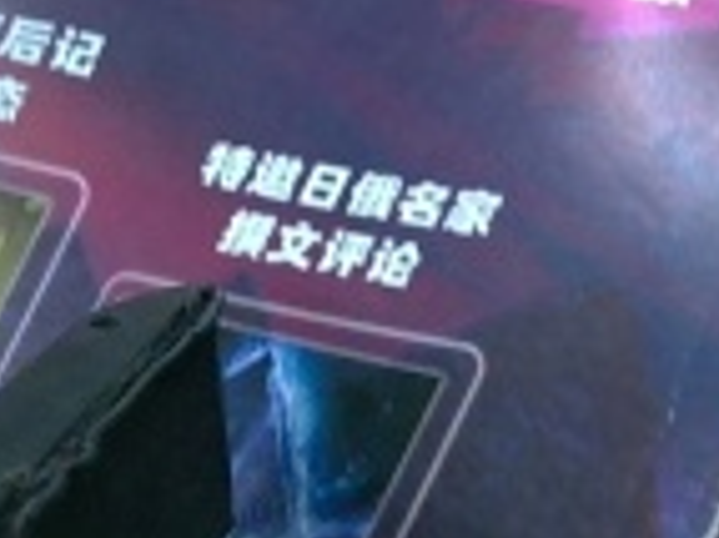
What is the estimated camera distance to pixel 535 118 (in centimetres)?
10.6

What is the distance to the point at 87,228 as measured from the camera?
0.401ft

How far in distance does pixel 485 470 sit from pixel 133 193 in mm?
57

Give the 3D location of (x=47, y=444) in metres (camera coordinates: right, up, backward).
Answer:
(-0.019, -0.011, -0.072)

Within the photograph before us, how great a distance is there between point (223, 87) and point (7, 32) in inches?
1.14

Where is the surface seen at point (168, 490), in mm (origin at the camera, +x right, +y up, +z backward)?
(-14, -17, -85)

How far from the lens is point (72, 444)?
0.239 ft

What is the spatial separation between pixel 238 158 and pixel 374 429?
40 millimetres

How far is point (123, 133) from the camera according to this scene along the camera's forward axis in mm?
135

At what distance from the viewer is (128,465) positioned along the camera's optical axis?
0.259 ft

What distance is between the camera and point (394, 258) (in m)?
0.104

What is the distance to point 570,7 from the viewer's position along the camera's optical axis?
10.5 cm

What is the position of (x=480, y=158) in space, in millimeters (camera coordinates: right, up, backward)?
(12, 11, -105)

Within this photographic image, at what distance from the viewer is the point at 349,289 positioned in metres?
0.103

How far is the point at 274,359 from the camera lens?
10.3cm

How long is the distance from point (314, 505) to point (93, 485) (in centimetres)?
2.9

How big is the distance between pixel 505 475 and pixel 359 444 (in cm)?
1.4
